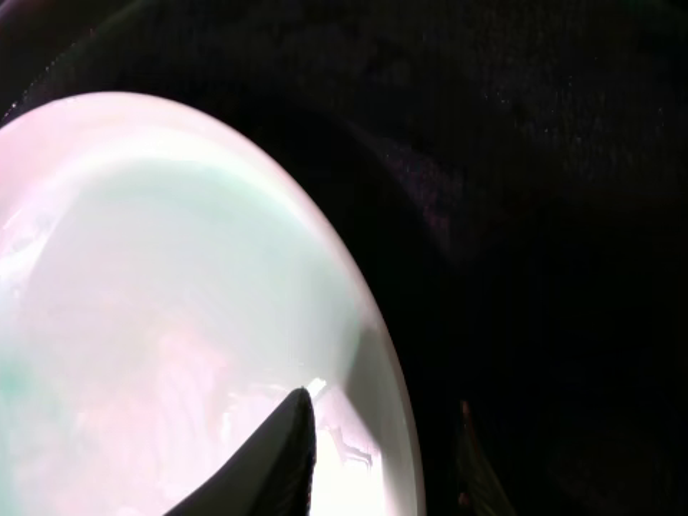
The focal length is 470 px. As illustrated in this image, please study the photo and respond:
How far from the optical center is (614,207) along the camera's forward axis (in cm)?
8.8

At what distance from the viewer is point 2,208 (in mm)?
155

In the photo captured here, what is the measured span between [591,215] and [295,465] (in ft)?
0.239

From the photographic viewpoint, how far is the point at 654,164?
0.085 m

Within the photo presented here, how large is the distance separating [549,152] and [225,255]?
8.3 centimetres

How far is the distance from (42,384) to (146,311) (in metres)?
0.050

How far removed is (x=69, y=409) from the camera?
148 millimetres

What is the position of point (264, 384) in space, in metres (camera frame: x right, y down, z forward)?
(-0.020, 0.032, 0.119)

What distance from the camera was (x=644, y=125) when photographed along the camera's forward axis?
86 millimetres

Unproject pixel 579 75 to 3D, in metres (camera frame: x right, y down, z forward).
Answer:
(0.048, -0.037, 0.091)

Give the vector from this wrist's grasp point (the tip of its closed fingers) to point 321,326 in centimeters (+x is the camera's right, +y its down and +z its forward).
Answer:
(-1.1, -1.8, 1.6)

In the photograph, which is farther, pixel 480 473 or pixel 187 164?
pixel 187 164

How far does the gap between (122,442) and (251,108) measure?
10.1 centimetres

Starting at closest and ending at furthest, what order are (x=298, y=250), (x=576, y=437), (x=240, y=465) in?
(x=240, y=465) → (x=576, y=437) → (x=298, y=250)

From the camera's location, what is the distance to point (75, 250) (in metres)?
0.148

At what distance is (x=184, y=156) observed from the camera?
12.9cm

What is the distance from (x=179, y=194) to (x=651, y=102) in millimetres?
114

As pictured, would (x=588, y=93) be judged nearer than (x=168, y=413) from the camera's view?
Yes

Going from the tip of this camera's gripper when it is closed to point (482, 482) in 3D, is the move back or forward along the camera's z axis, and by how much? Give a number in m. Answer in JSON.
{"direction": "back", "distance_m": 0.029}

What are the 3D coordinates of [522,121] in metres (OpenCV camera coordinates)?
(0.038, -0.029, 0.096)

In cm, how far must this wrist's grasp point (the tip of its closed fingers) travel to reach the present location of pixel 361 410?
1.1

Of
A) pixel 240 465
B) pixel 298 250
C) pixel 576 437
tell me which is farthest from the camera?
pixel 298 250

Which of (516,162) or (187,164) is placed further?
(187,164)

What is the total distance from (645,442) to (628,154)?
0.056 metres

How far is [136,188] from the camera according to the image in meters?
0.136

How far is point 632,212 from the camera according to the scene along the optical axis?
0.087 m

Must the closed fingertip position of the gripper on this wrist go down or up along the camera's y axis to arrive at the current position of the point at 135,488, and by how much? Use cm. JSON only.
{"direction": "down", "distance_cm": 3.1}
